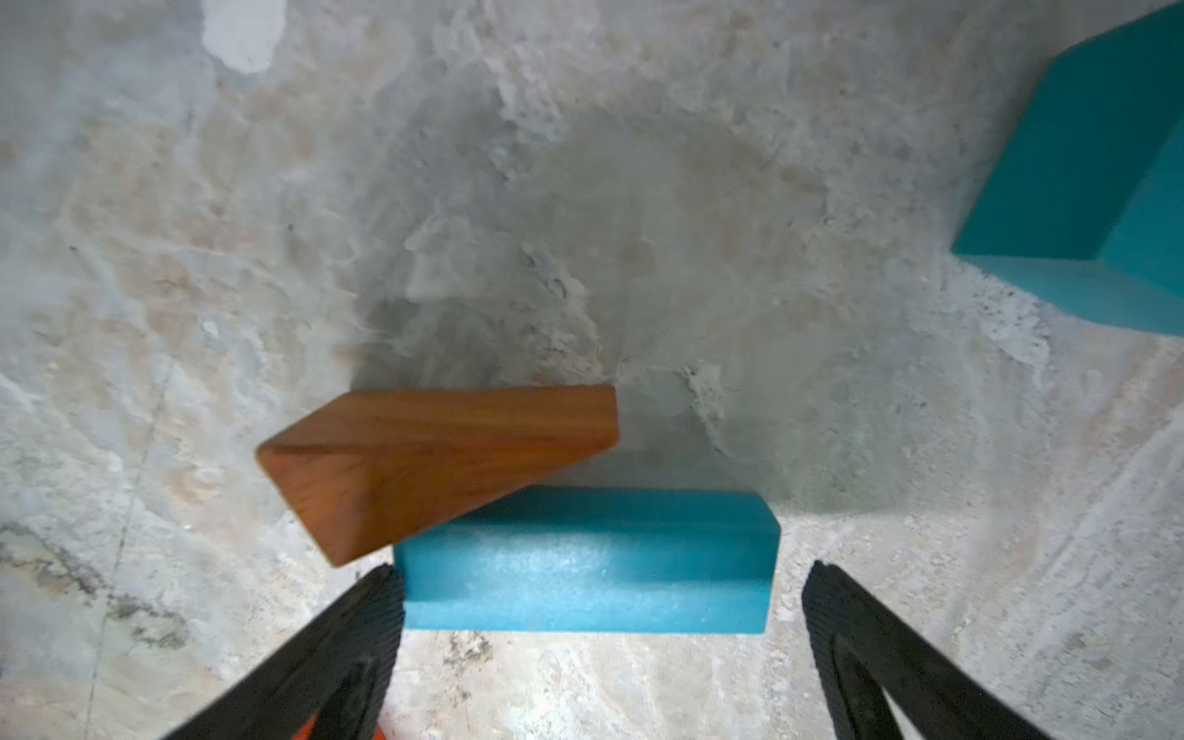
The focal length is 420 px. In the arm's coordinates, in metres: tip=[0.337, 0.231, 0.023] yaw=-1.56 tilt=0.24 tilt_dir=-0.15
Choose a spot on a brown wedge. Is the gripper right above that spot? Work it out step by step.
Brown wedge: at (436, 460)
Spot straight below the gripper: (604, 603)
Error right in the picture ≈ -0.031 m
Error up in the picture ≈ 0.038 m
Picture right, in the arm's axes = (cos(yaw), sin(yaw)) = (cos(-1.56), sin(-1.56)) = (0.011, -1.000)
Picture up, in the arm's axes = (-sin(yaw), cos(yaw)) = (1.000, 0.011)
Move = error right × picture right + error up × picture up = -0.031 × (0.011, -1.000) + 0.038 × (1.000, 0.011) = (0.038, 0.031) m
New position = tip + move = (0.337, 0.231) + (0.038, 0.031) = (0.375, 0.262) m
Length of the move = √(0.038² + 0.031²) = 0.049 m
Lined up (within 0.02 m)? 0.049 ≥ 0.02, so no
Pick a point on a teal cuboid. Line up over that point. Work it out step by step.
Teal cuboid: at (587, 557)
Spot straight below the gripper: (604, 603)
Error right in the picture ≈ -0.004 m
Error up in the picture ≈ 0.012 m
Picture right, in the arm's axes = (cos(yaw), sin(yaw)) = (cos(-1.56), sin(-1.56)) = (0.011, -1.000)
Picture up, in the arm's axes = (-sin(yaw), cos(yaw)) = (1.000, 0.011)
Move = error right × picture right + error up × picture up = -0.004 × (0.011, -1.000) + 0.012 × (1.000, 0.011) = (0.012, 0.004) m
New position = tip + move = (0.337, 0.231) + (0.012, 0.004) = (0.349, 0.235) m
Length of the move = √(0.012² + 0.004²) = 0.013 m
Lined up before the move (within 0.02 m)? 0.013 < 0.02, so yes
